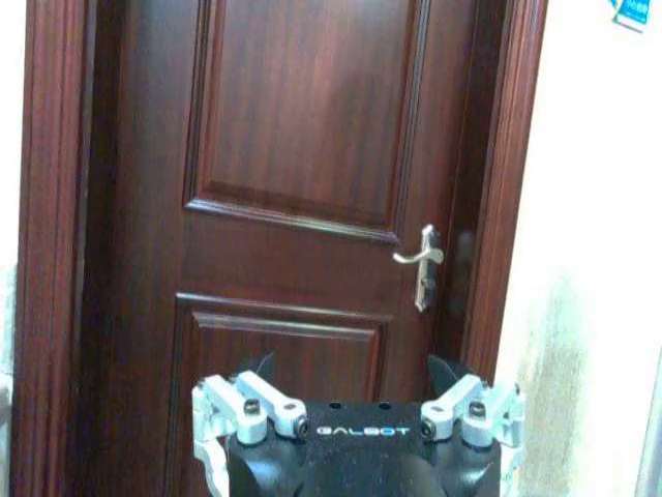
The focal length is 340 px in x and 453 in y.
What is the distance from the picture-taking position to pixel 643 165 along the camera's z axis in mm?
754

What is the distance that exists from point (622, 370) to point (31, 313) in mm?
1180

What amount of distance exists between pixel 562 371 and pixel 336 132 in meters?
0.65

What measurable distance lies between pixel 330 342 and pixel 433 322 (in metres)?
0.24

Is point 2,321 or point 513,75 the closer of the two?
point 2,321

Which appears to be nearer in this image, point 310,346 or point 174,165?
point 174,165

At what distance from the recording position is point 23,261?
0.47 metres

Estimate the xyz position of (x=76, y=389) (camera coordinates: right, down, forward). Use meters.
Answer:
(-0.416, 0.165, 0.535)

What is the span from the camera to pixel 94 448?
604 mm

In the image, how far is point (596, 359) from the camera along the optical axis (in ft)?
2.56

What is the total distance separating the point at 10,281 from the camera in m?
0.51

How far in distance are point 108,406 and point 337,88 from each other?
24.86 inches

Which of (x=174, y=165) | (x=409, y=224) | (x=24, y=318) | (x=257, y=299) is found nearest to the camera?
(x=24, y=318)

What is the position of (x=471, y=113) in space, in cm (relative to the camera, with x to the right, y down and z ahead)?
(29.6, -22.8, 73.0)

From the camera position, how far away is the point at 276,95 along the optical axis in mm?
647

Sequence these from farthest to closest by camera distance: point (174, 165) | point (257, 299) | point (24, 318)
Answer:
point (257, 299) → point (174, 165) → point (24, 318)

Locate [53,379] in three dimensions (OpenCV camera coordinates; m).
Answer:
(-0.423, 0.142, 0.501)

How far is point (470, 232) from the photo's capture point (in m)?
0.70

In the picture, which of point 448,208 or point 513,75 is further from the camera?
point 448,208

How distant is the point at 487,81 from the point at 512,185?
0.17m

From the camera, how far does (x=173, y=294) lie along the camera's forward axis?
0.63 meters

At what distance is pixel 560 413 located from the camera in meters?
0.77

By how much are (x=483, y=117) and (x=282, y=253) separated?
46.6 centimetres
